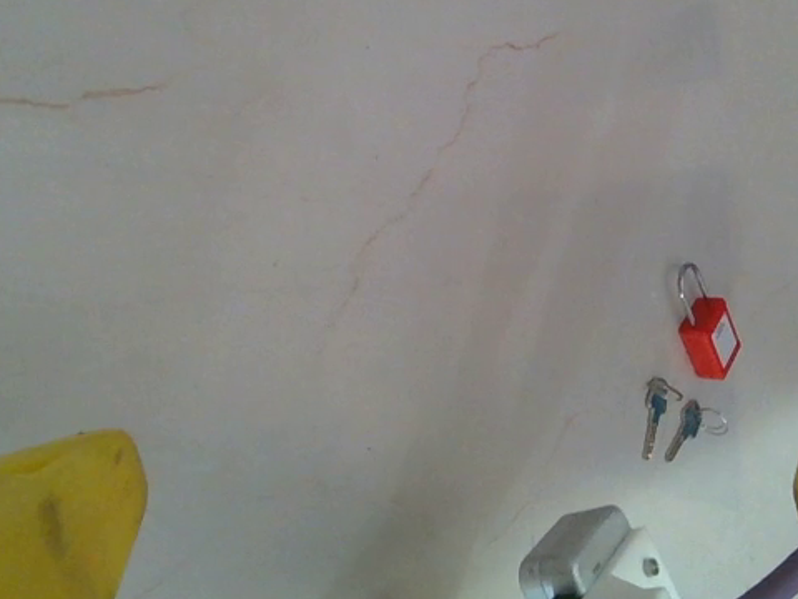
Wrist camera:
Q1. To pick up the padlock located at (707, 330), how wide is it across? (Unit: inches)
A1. 1.5 inches.

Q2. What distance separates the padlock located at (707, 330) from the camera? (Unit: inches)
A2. 17.6 inches.

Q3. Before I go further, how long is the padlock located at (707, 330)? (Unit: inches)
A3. 3.3 inches.

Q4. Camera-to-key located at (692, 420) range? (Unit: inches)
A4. 18.1 inches.

